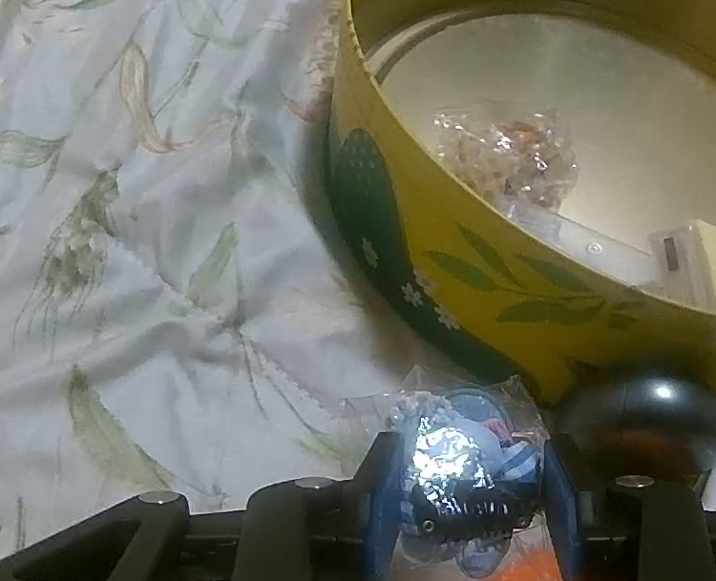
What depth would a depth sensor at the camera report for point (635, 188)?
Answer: 32.3 cm
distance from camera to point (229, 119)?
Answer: 29.6 cm
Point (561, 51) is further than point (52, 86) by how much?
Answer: 7.3 cm
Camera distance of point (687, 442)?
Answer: 21.0 cm
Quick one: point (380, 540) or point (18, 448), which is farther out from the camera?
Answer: point (18, 448)
